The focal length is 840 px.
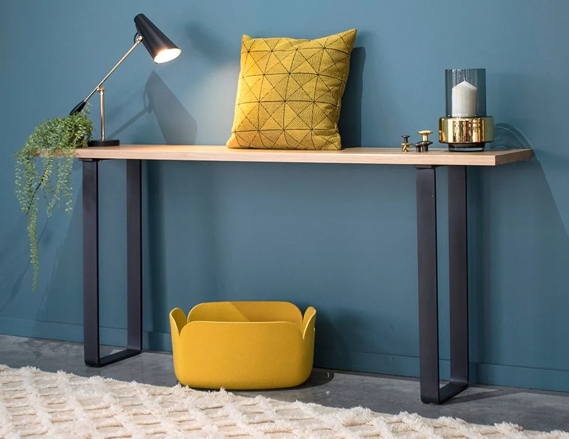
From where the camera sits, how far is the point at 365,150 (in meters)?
2.73

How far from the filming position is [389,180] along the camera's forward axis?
9.55ft

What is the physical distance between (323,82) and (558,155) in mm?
798

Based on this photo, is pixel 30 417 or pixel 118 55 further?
pixel 118 55

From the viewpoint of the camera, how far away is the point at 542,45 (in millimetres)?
2646

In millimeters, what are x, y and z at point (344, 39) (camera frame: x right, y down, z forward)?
(203, -605, 2816)

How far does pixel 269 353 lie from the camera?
9.09 feet

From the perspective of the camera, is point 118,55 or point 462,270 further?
point 118,55

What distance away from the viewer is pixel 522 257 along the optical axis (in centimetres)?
276

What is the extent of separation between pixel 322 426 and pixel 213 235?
103 centimetres

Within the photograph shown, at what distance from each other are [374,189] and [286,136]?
0.38 m

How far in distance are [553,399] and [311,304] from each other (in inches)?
35.7

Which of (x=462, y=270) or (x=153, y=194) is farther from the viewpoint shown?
(x=153, y=194)

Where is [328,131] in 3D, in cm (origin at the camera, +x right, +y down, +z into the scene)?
(15, -29, 278)

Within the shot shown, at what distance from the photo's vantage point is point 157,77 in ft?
10.7

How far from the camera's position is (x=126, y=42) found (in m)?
3.27

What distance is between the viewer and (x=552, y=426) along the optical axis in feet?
7.92

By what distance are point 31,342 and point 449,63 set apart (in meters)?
2.05

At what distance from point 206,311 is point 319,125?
2.62 feet

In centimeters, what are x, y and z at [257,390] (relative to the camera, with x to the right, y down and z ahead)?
(-9, 57, 280)

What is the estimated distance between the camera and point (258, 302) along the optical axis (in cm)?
304
